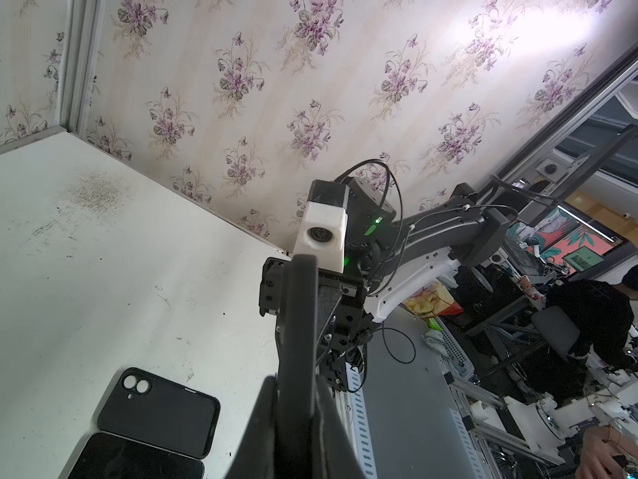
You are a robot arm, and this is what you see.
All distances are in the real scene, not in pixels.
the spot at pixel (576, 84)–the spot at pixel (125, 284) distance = 41.5 in
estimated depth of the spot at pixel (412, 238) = 15.9 in
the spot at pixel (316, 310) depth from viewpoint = 3.8 in
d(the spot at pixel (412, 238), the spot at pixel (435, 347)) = 28.0 in
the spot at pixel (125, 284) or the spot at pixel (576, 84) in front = the spot at pixel (125, 284)
